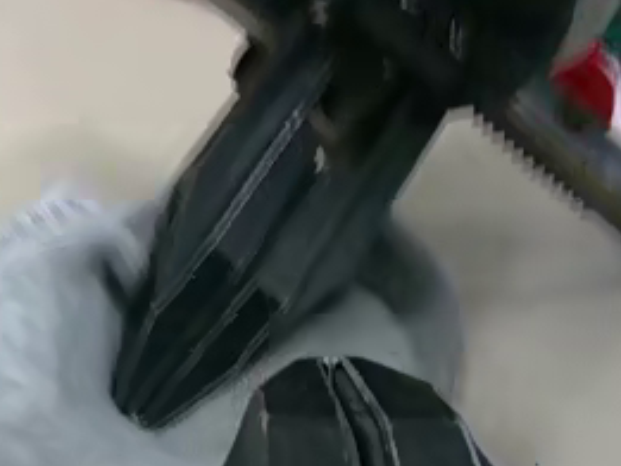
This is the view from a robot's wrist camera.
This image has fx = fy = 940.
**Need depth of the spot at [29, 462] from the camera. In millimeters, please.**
Looks like 103 millimeters.

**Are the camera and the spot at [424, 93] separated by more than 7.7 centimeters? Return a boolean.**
True

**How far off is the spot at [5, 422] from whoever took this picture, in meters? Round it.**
Estimated at 0.11 meters.

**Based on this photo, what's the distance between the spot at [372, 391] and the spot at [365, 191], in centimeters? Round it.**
7 centimeters or so.

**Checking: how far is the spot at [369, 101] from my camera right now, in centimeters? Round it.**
About 16 centimeters.

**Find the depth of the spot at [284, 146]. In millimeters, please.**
Approximately 149 millimeters.

